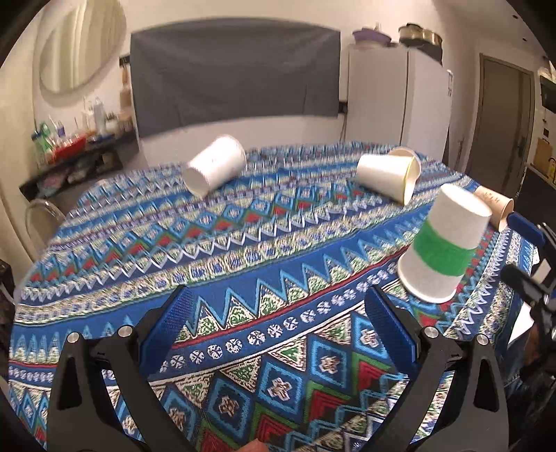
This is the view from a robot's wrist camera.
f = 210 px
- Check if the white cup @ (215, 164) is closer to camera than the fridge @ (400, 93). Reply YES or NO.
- YES.
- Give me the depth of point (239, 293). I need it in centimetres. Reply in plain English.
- Approximately 16.9 cm.
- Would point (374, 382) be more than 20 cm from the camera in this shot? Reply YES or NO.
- NO.
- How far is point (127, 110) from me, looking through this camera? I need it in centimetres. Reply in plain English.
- Around 74.6 cm.
